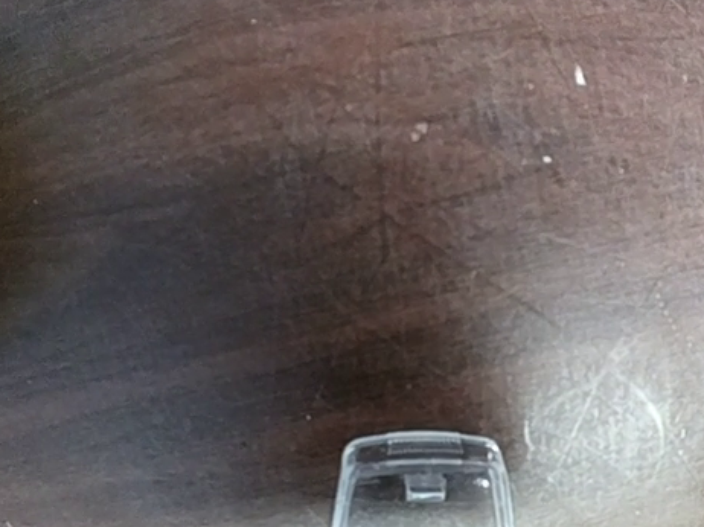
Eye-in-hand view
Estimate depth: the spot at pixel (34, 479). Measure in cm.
12.4
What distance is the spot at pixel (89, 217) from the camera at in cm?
11.5
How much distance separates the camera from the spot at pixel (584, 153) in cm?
10.5
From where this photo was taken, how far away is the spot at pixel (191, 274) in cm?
11.4
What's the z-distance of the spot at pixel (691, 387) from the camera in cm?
10.8
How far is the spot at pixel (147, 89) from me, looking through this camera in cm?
11.1
